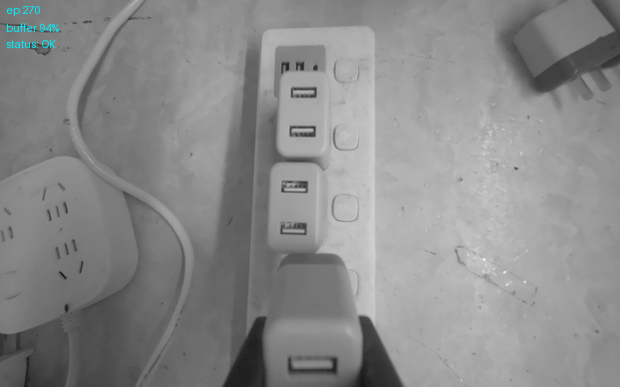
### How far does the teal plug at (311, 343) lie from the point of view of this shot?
The camera is 71 millimetres from the teal plug at (311, 343).

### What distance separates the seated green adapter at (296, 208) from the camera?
129 millimetres, roughly.

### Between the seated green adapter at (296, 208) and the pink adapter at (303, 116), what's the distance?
I get 41 millimetres.

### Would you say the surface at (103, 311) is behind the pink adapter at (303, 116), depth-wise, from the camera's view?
Yes

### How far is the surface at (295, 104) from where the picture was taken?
It's about 131 millimetres away.

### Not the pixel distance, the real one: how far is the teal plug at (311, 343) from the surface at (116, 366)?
It's about 215 millimetres.

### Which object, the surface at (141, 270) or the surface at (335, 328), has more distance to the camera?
Looks like the surface at (141, 270).

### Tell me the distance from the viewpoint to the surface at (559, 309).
185 millimetres, roughly.

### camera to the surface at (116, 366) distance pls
About 211 millimetres from the camera.

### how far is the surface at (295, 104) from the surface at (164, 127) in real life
It comes to 140 millimetres.

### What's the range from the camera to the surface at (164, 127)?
Depth: 219 millimetres.

